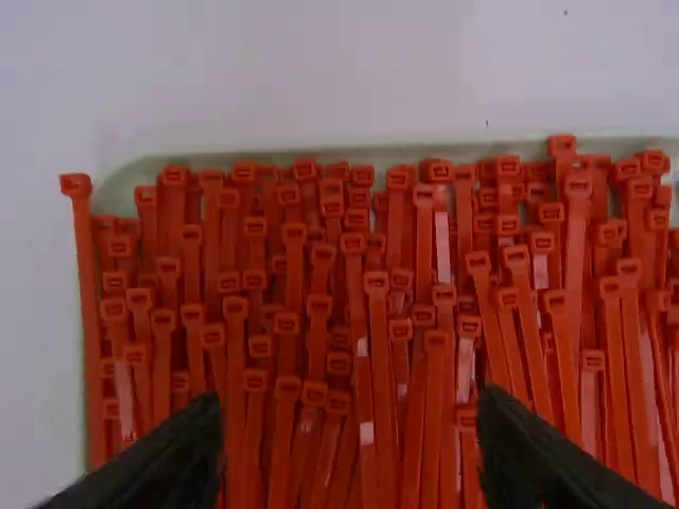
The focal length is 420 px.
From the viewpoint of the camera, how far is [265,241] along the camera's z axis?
164 millimetres

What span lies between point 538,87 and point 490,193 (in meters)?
0.058

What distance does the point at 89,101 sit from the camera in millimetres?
176

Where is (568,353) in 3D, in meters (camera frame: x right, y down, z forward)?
(0.083, 0.036, 0.155)

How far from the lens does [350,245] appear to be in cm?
16.1

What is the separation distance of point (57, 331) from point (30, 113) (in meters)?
0.093

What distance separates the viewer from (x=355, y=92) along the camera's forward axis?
7.03 inches

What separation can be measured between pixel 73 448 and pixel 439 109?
205 millimetres

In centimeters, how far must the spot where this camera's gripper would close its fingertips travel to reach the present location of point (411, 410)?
6.7

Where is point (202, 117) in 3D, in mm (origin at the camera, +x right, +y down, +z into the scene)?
(-63, -60, 176)

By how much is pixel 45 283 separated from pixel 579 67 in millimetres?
247

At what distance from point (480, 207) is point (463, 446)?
0.105 m

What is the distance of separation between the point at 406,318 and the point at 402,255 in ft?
0.087

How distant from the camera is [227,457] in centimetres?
7.6

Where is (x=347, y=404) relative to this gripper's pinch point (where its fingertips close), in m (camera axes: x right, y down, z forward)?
(-0.001, 0.020, 0.059)

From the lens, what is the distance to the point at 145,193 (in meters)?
0.164

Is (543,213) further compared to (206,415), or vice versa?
(543,213)

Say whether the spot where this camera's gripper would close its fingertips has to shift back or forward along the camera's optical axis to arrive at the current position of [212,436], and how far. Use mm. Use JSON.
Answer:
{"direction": "back", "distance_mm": 25}

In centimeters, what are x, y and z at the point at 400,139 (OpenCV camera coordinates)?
(2.1, -4.8, 16.8)

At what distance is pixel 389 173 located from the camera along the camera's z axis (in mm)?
164

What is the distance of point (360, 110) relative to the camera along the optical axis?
177 mm

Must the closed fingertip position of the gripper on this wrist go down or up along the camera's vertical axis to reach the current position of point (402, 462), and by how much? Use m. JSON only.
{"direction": "down", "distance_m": 0.042}

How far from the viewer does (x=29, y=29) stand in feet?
0.585

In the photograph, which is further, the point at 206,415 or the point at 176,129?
the point at 176,129
